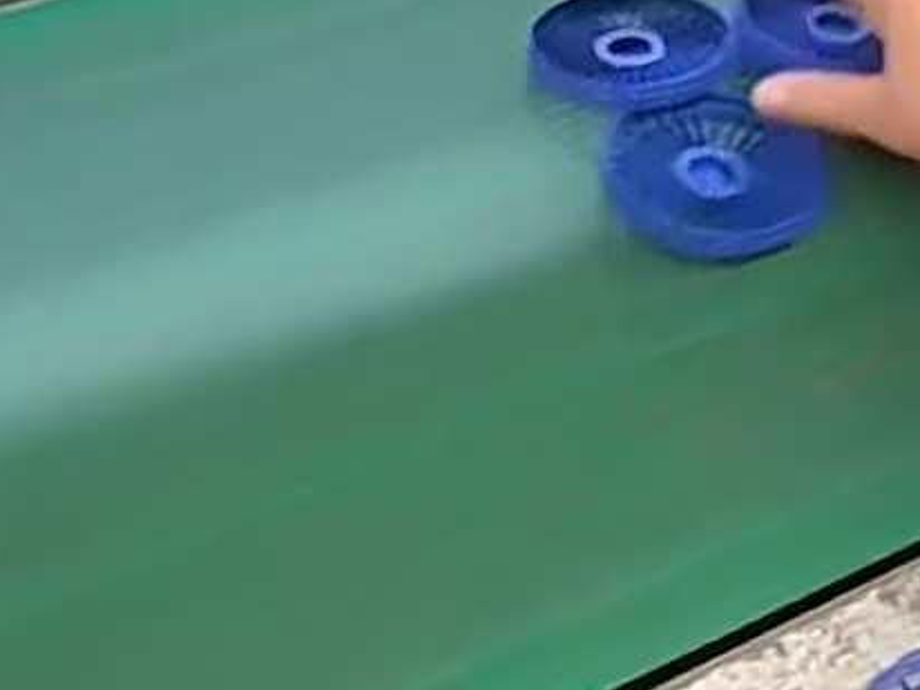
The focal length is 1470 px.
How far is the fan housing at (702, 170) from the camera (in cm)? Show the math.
Edges: (601, 180), (830, 180)
Actual size ≈ 9.3 cm
Size in the image = 830 - 601 = 229 px
Distance from the camera = focal length * actual size / size in the image = 1470 * 9.3 / 229 = 59.7 cm
